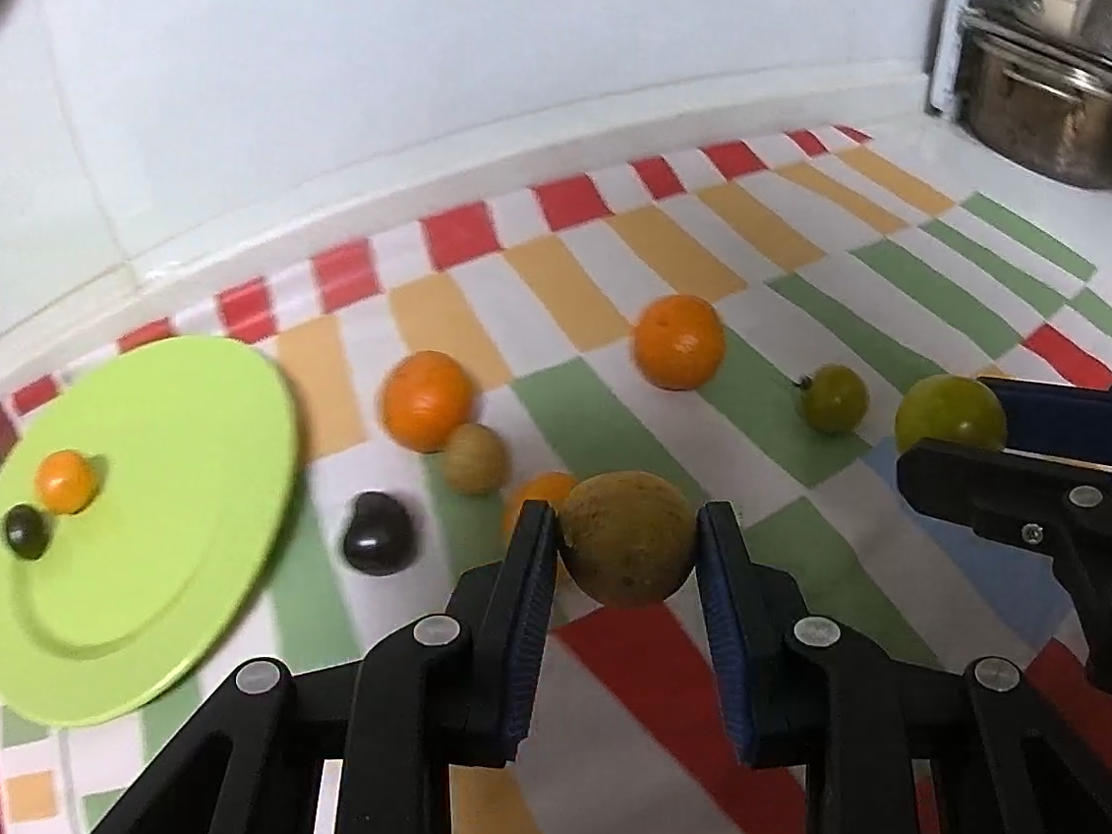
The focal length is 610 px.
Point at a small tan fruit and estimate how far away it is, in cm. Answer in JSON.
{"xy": [629, 529], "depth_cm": 10.8}
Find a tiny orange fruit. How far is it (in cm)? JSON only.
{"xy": [427, 395], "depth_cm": 22.4}
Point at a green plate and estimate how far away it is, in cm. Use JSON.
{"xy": [187, 432], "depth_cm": 23.6}
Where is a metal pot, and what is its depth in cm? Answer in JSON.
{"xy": [1050, 116], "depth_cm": 41.8}
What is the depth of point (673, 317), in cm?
24.7
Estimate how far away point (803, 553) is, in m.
0.201
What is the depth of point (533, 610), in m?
0.090
